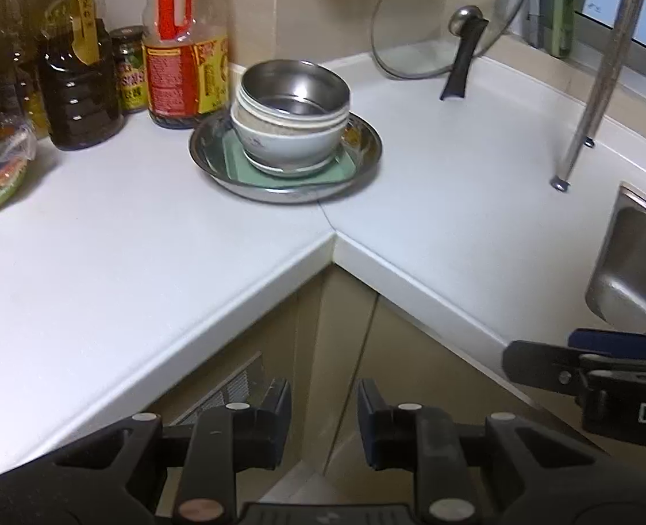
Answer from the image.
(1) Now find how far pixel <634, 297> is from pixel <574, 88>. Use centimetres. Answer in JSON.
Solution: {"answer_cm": 40.5}
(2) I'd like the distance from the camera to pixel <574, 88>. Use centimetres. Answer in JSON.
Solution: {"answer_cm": 66.7}
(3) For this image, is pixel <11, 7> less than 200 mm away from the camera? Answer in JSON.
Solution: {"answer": false}
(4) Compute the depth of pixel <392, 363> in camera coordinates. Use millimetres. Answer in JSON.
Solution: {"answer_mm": 486}
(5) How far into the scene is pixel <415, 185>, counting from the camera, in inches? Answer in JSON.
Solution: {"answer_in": 18.5}
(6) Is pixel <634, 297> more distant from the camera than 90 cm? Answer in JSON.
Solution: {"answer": false}
